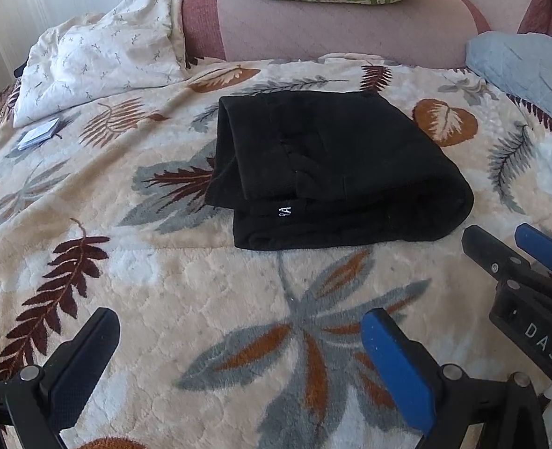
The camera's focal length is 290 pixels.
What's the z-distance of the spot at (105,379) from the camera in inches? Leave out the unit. 5.4
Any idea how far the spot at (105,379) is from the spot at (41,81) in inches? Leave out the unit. 23.6
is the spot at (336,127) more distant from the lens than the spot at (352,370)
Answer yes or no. yes
